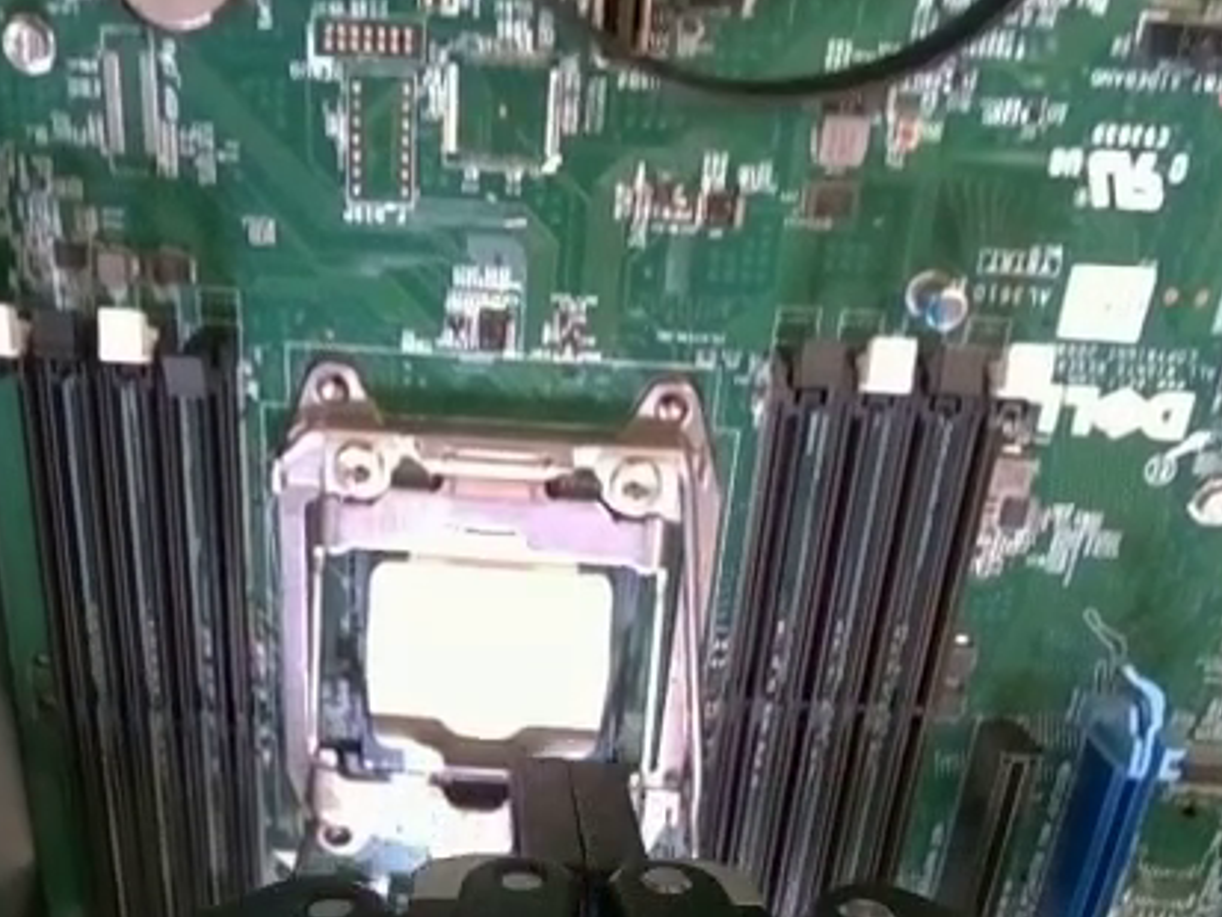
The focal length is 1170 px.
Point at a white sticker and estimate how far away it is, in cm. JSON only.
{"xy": [1108, 294], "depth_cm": 18.4}
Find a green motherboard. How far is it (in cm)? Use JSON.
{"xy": [365, 167], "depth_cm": 18.4}
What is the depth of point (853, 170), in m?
0.179
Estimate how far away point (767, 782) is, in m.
0.221
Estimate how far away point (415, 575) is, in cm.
20.3
